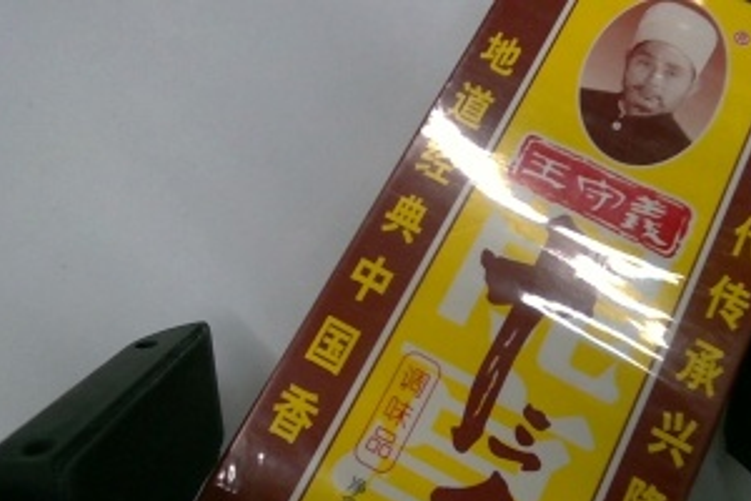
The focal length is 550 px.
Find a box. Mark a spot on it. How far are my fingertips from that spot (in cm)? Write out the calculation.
Where the fingertips would meet: at (465, 332), depth ≈ 11.2 cm
Box: at (461, 459), depth ≈ 7.3 cm
Ahead = object depth - fingertip depth = 7.3 - 11.2 = -3.9 cm
Right of the fingertips ≈ -0.3 cm
Down from the fingertips ≈ 1.5 cm
Distance = √(ahead² + right² + down²) = √((-3.9)² + (-0.3)² + 1.5²) = 4.2 cm
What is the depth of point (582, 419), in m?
0.07
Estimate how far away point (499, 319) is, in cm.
7.8
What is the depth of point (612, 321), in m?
0.08
